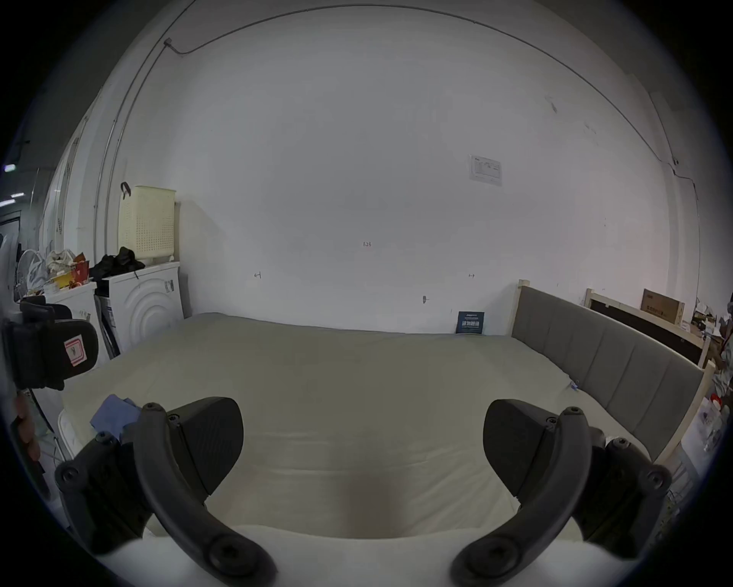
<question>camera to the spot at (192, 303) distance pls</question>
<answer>about 123.8cm</answer>
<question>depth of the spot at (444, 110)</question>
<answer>about 92.4cm</answer>
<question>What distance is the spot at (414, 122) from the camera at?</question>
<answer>about 95.6cm</answer>
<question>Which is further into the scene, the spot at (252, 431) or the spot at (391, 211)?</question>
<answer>the spot at (391, 211)</answer>
